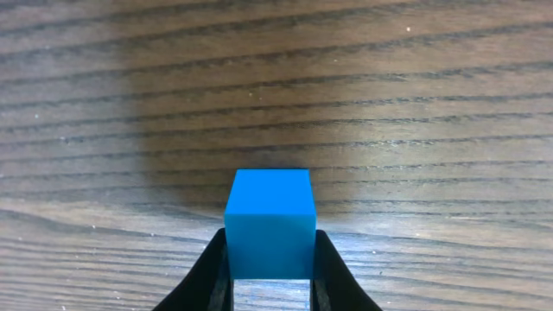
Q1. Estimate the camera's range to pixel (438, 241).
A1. 11.5 centimeters.

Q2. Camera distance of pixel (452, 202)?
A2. 10.8 centimeters.

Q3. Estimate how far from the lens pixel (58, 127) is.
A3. 10.3 centimeters.

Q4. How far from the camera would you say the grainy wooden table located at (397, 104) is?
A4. 9.5 centimeters.

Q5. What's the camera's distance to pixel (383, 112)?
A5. 9.6 centimeters.

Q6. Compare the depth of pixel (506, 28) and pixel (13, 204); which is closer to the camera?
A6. Pixel (506, 28).

